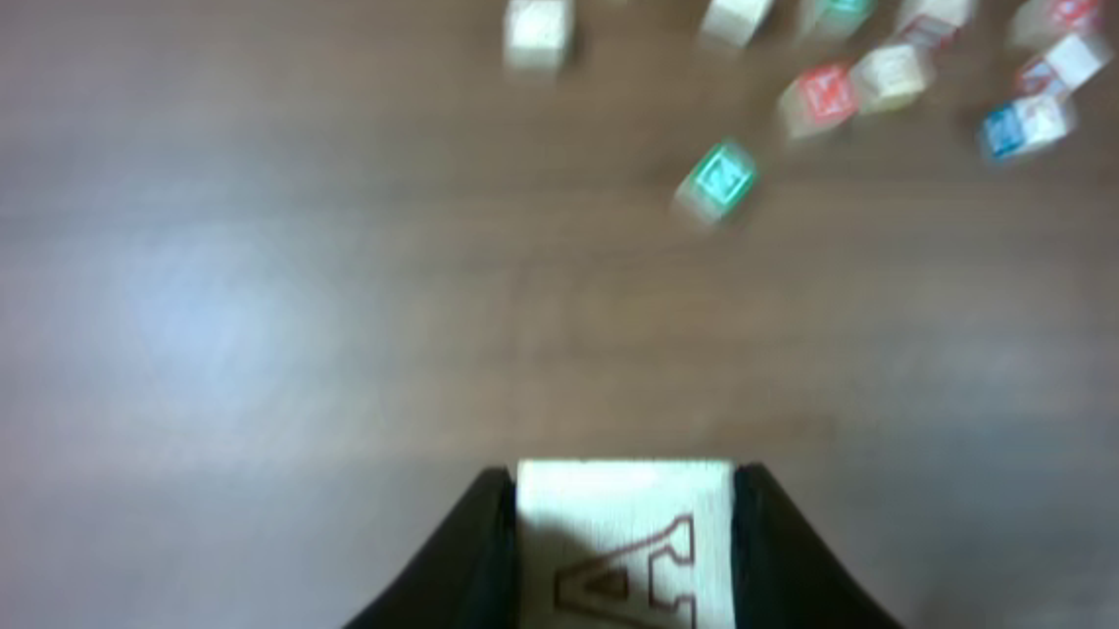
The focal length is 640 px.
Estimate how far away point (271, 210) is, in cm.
35.2
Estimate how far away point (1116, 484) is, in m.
0.400
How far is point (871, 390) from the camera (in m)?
0.386
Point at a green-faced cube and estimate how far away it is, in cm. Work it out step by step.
Pixel: (712, 191)
Endpoints: (697, 164), (741, 200)
Size in the image = sqrt((741 - 697)**2 + (200 - 164)**2) = 57 px
Real size ~ 3.2 cm
Depth = focal length * real size / size in the image = 640 * 3.2 / 57 = 35.9 cm
